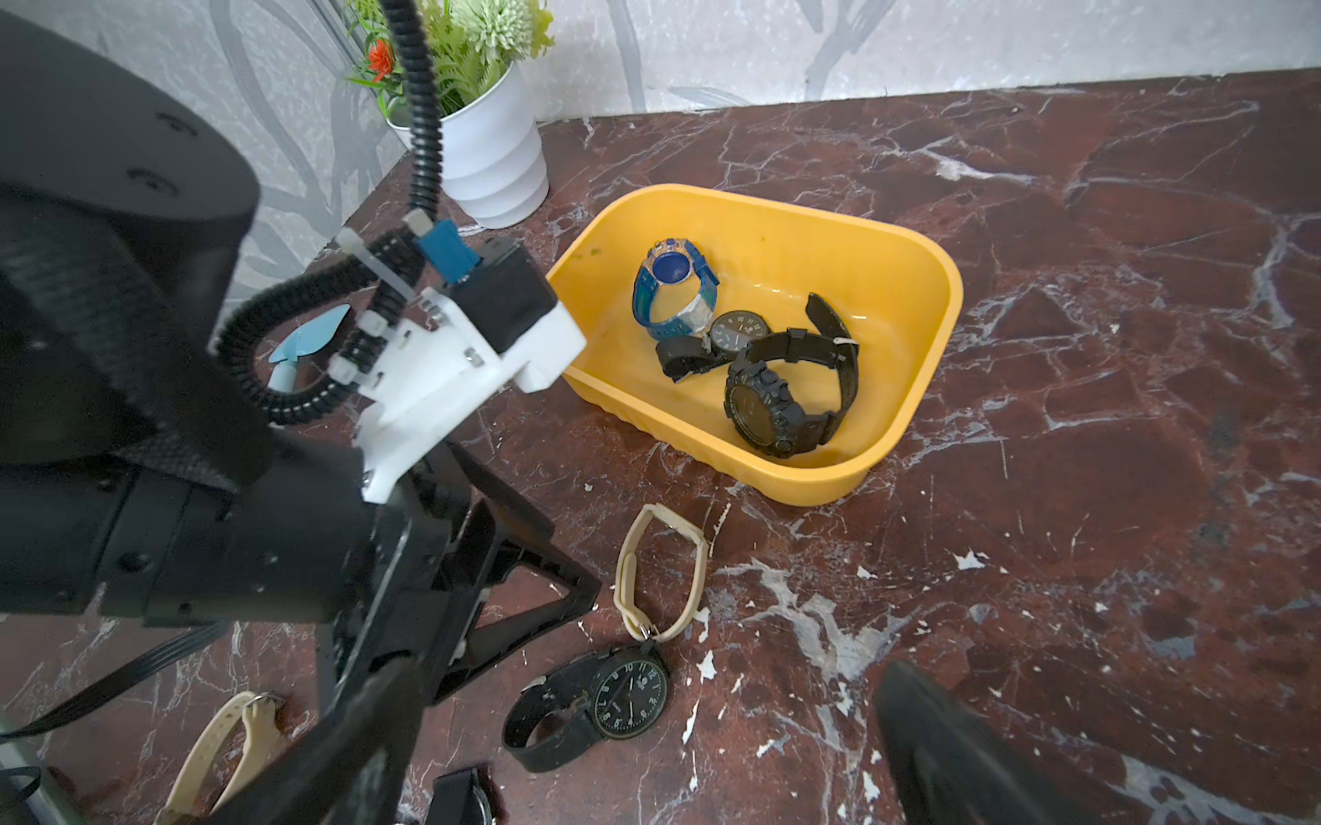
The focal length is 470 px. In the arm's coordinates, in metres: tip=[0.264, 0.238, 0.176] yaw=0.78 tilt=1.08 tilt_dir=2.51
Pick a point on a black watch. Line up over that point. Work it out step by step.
Black watch: pixel (628, 696)
Going straight down, the gripper lands at: (742, 723)
Error right in the image ≈ -0.051 m
Error up in the image ≈ 0.010 m
Image right, in the arm's axes = (cos(yaw), sin(yaw)) = (cos(0.78), sin(0.78)) = (0.711, 0.703)
Image up, in the arm's axes = (-sin(yaw), cos(yaw)) = (-0.703, 0.711)
Move = error right · image right + error up · image up = -0.051 · (0.711, 0.703) + 0.010 · (-0.703, 0.711) = (-0.043, -0.029) m
Target = tip + move = (0.264, 0.238) + (-0.043, -0.029) = (0.221, 0.209) m
Length of the move = √((-0.043)² + (-0.029)²) = 0.052 m
Lined up to begin with (within 0.02 m)? 0.052 ≥ 0.02, so no
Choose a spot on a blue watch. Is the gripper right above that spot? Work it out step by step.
Blue watch: pixel (671, 289)
Going straight down, the gripper lands at: (742, 723)
Error right in the image ≈ -0.026 m
Error up in the image ≈ 0.280 m
Image right, in the arm's axes = (cos(yaw), sin(yaw)) = (cos(0.78), sin(0.78)) = (0.711, 0.703)
Image up, in the arm's axes = (-sin(yaw), cos(yaw)) = (-0.703, 0.711)
Move = error right · image right + error up · image up = -0.026 · (0.711, 0.703) + 0.280 · (-0.703, 0.711) = (-0.215, 0.181) m
Target = tip + move = (0.264, 0.238) + (-0.215, 0.181) = (0.049, 0.419) m
Length of the move = √((-0.215)² + 0.181²) = 0.281 m
Lined up (within 0.02 m)? 0.281 ≥ 0.02, so no
